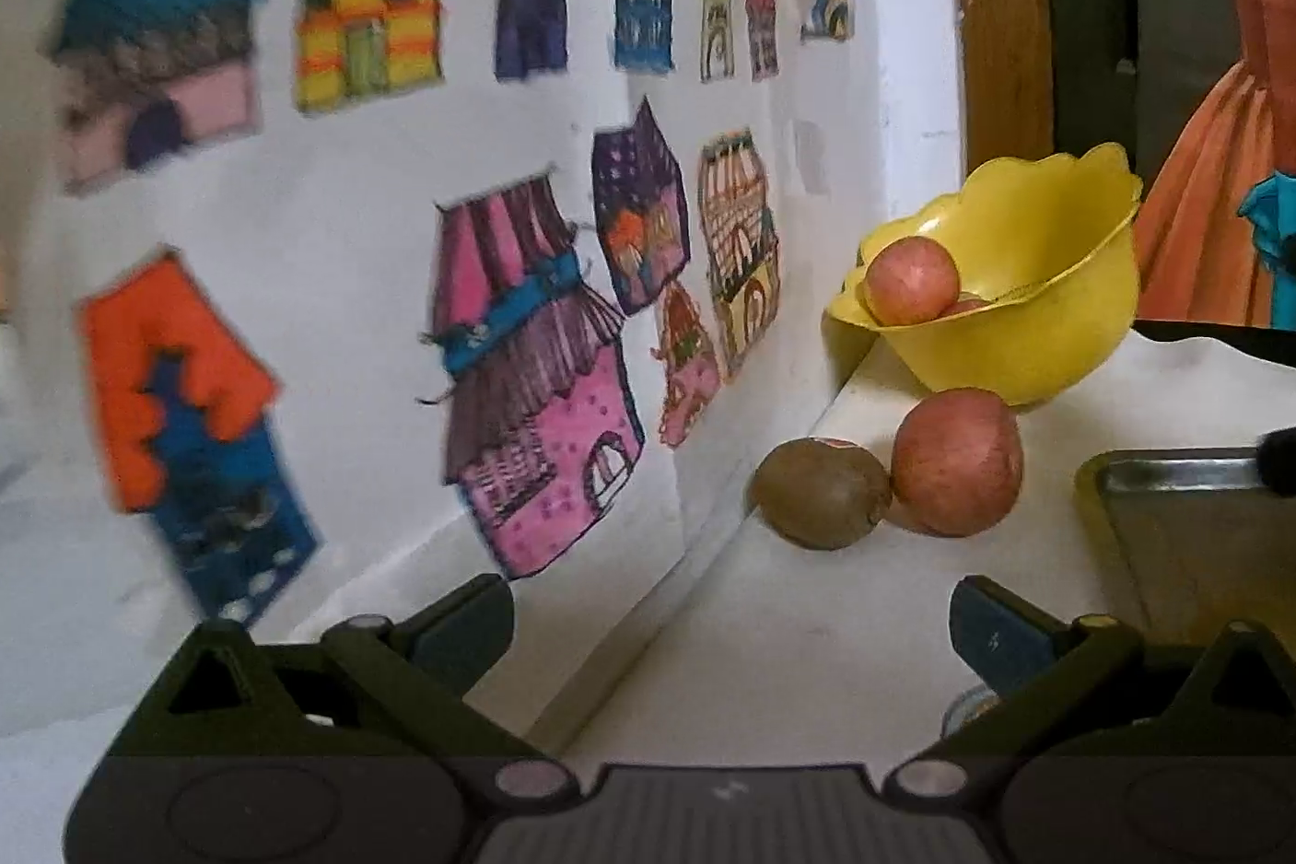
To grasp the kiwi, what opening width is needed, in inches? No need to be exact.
2 inches

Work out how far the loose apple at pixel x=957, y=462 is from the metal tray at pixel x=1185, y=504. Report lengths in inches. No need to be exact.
6 inches

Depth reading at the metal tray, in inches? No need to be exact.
12 inches

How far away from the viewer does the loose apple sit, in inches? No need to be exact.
11 inches

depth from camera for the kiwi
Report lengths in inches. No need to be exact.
12 inches

